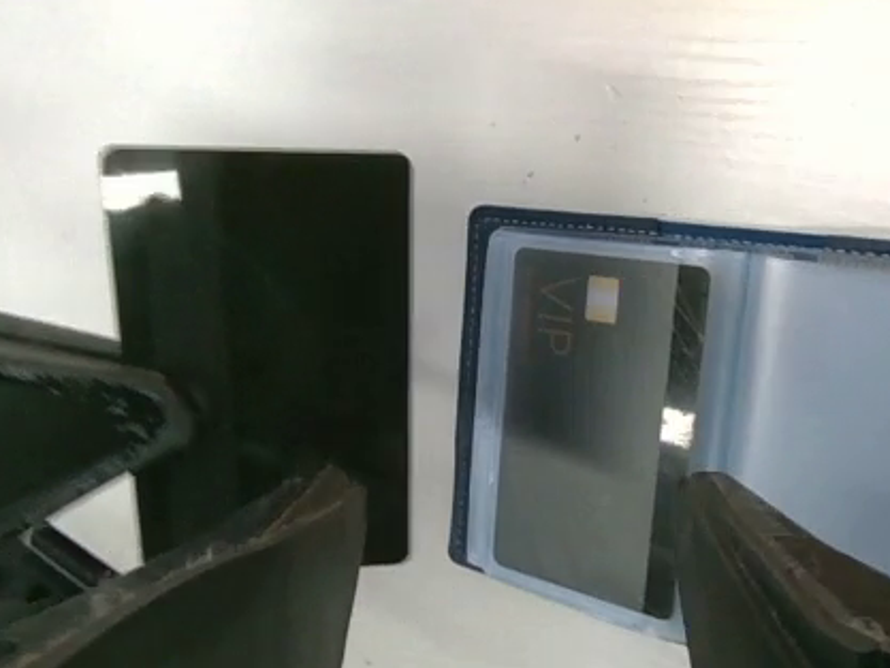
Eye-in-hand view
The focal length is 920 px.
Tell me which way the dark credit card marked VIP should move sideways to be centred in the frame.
Left.
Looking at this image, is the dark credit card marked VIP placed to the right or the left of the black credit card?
Right.
